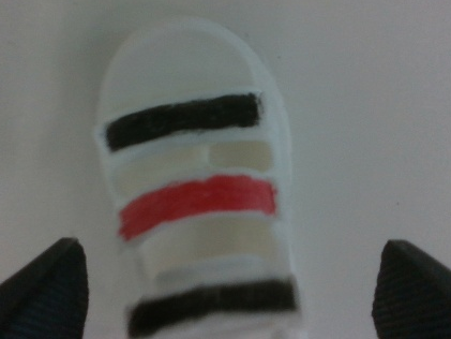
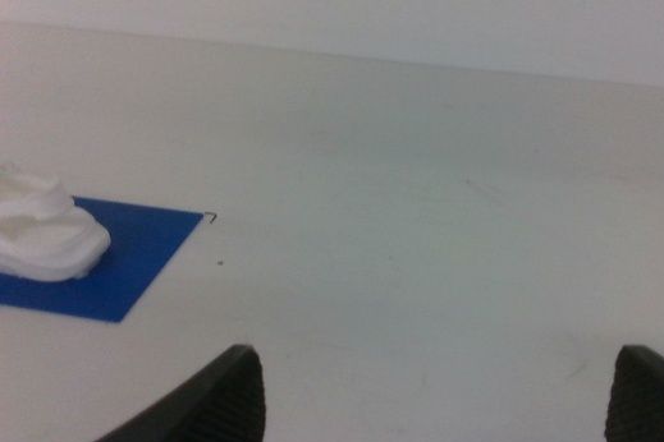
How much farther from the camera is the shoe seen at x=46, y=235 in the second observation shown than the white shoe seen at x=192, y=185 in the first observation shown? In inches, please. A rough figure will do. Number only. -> 8
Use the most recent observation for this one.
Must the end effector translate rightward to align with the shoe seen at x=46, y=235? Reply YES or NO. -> NO.
